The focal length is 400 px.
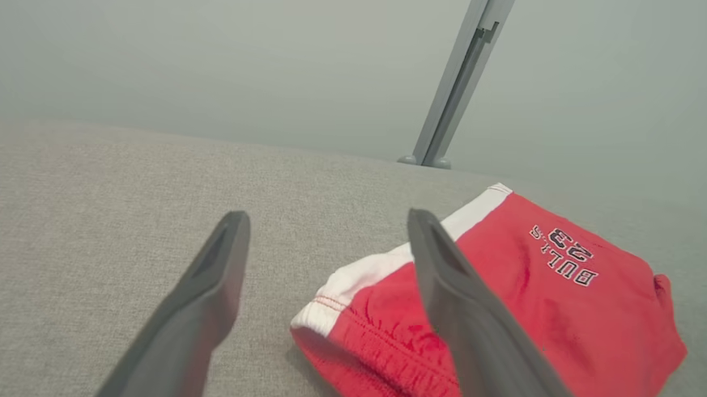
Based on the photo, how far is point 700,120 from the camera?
84.4 centimetres

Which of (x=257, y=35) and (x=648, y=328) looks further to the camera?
(x=257, y=35)

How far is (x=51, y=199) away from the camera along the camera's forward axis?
25.6 cm

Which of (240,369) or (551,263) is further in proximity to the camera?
(551,263)

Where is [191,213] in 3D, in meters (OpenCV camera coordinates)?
(-0.116, 0.011, 0.277)

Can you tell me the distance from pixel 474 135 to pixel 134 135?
61.3 centimetres

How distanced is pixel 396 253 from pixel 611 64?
720 mm

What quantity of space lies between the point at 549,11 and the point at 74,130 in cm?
70.6

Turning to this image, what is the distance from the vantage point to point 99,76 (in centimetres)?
56.4

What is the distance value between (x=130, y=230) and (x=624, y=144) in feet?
3.091

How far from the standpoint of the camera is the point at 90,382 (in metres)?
0.169

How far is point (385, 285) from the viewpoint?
20.8cm

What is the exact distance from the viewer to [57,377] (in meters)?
0.167

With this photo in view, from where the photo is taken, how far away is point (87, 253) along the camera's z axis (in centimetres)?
22.6

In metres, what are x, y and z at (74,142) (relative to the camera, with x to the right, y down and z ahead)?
(-0.240, -0.048, 0.327)

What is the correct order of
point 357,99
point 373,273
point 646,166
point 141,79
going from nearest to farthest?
point 373,273, point 141,79, point 357,99, point 646,166

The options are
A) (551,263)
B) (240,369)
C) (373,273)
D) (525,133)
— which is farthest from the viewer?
(525,133)

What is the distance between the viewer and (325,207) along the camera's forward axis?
32.3 centimetres

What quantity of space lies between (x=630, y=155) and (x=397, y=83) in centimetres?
56.5

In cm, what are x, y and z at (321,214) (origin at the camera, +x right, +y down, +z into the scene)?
(-2.6, 1.3, 31.3)

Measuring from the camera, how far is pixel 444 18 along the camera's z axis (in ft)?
2.084

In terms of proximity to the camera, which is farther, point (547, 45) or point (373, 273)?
point (547, 45)

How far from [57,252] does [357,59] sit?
1.716 ft
